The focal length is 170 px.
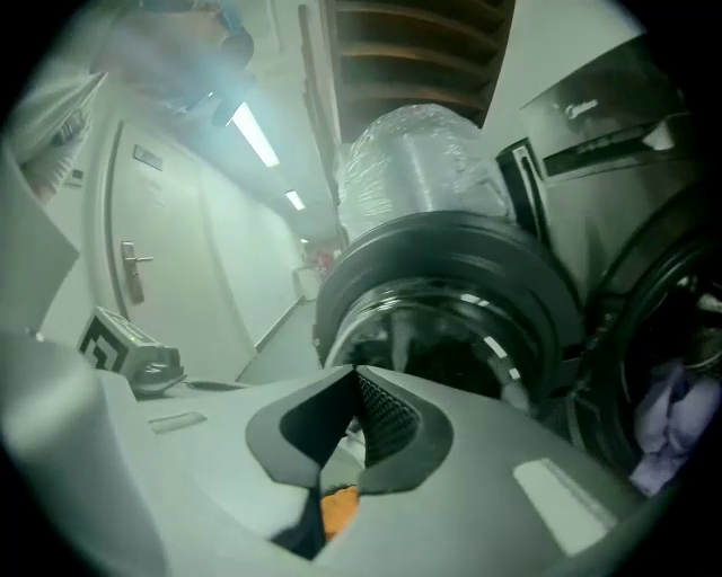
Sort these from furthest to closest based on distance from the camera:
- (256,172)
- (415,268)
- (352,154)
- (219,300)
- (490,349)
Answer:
1. (256,172)
2. (219,300)
3. (352,154)
4. (415,268)
5. (490,349)

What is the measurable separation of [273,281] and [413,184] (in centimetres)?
262.5

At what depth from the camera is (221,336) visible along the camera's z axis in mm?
1112

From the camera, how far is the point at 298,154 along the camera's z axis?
2.289 m

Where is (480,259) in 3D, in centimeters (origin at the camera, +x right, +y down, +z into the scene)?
(13.2, -2.7, 16.4)

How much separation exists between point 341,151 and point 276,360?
5.259 ft

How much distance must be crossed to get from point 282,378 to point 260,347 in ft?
2.466

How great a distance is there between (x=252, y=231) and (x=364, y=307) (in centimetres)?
263.4

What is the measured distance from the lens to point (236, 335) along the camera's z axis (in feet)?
4.272

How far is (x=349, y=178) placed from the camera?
22.67 inches

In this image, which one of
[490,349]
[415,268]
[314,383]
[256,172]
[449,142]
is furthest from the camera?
[256,172]

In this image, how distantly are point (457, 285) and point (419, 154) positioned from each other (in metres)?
0.404

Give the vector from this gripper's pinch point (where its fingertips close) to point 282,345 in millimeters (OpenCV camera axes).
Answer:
(-814, 592, 1542)

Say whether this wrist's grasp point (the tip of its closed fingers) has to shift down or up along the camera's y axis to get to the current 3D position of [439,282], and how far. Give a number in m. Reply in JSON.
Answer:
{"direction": "up", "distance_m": 0.056}

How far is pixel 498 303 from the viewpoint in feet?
0.507

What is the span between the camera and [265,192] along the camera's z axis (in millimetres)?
2936

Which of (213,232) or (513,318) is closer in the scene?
(513,318)

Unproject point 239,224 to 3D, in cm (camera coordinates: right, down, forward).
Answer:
(-155.6, -77.2, 186.1)

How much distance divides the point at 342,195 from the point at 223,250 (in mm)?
1518

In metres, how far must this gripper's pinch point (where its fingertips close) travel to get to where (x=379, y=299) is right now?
0.114

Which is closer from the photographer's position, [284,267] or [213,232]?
[213,232]

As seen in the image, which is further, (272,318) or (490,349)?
(272,318)

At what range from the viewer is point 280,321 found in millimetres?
2296

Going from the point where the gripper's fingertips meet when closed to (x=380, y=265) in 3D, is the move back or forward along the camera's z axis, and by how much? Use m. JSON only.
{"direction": "forward", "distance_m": 0.115}

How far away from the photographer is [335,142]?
3.590 ft

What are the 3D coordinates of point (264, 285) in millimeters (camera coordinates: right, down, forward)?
(-1332, 16, 2184)

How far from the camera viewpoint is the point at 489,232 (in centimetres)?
15.7
